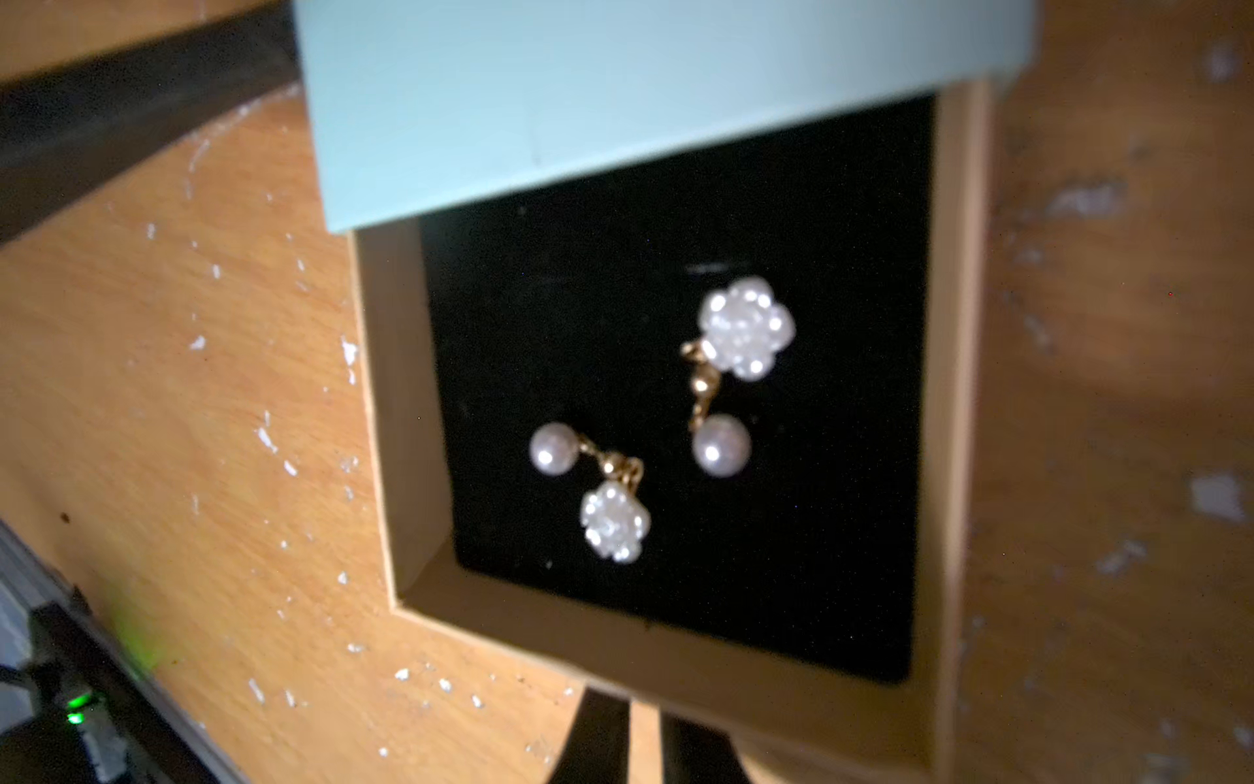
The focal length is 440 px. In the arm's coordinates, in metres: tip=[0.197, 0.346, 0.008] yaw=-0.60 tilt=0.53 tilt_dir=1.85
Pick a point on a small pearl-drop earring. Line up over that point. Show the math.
Small pearl-drop earring: pixel (746, 325)
Where the gripper would land: (642, 626)
Offset right in the picture ≈ 0.025 m
Offset up in the picture ≈ 0.063 m
Picture right, in the arm's axes = (cos(yaw), sin(yaw)) = (cos(-0.60), sin(-0.60)) = (0.825, -0.565)
Picture up, in the arm's axes = (-sin(yaw), cos(yaw)) = (0.565, 0.825)
Move = offset right × picture right + offset up × picture up = 0.025 × (0.825, -0.565) + 0.063 × (0.565, 0.825) = (0.056, 0.038) m
Target = tip + move = (0.197, 0.346) + (0.056, 0.038) = (0.253, 0.384) m
Length of the move = √(0.056² + 0.038²) = 0.068 m
Lined up before the move (within 0.02 m)? 0.068 ≥ 0.02, so no
